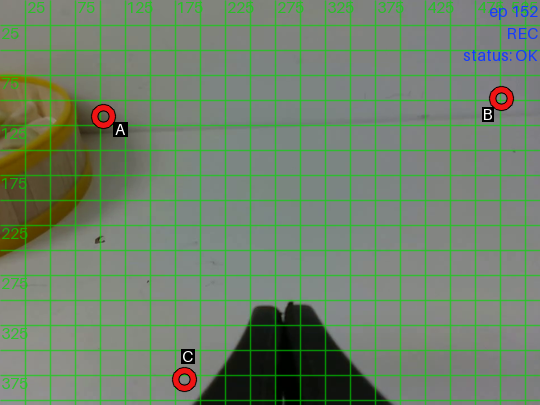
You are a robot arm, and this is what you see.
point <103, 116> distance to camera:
544mm
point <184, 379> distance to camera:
286mm
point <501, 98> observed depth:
536mm
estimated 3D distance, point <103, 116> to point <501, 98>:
418mm
